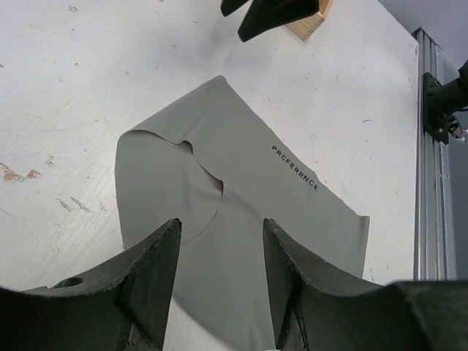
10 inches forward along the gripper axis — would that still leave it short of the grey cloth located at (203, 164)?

No.

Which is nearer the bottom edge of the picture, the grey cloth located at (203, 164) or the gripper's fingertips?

The gripper's fingertips.

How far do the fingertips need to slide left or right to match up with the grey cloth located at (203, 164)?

1.1 inches left.

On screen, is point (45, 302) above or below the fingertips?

Below.

